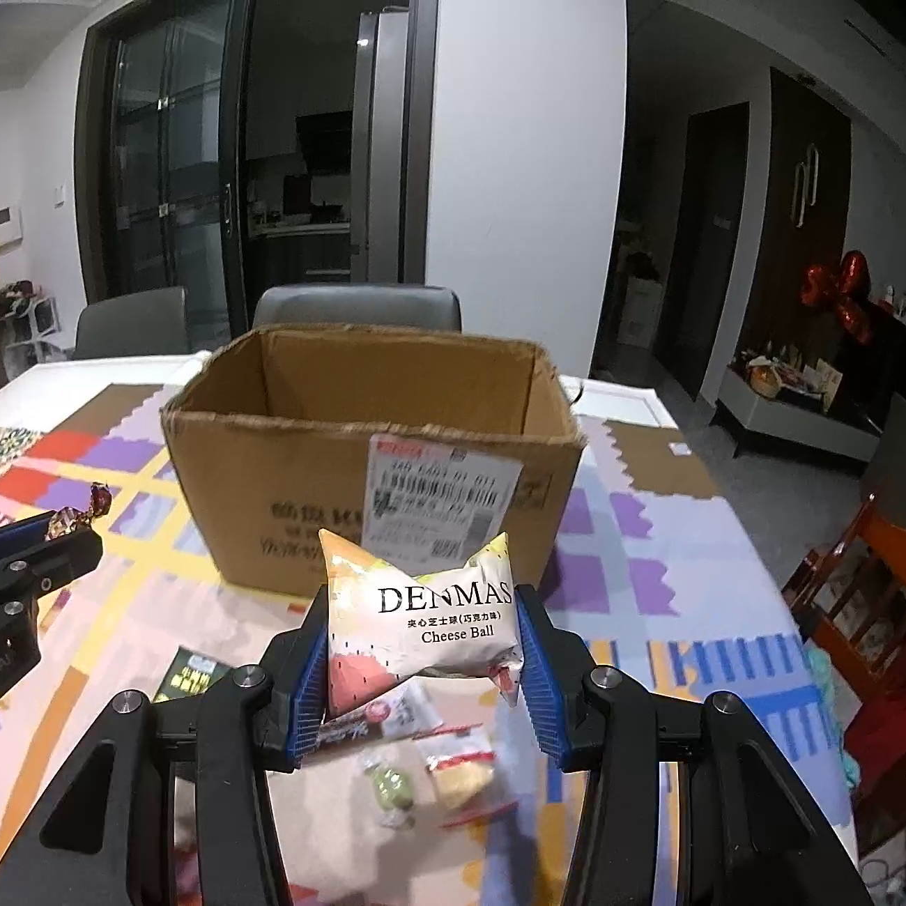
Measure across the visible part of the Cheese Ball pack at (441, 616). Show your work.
True size ≈ 4.4 cm
Opposite edges: (328, 623), (516, 613)
Apparent size = √((516 − 328)² + (623 − 613)²) = 188 px
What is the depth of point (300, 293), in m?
0.69
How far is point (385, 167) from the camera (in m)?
1.21
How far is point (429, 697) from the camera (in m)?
0.24
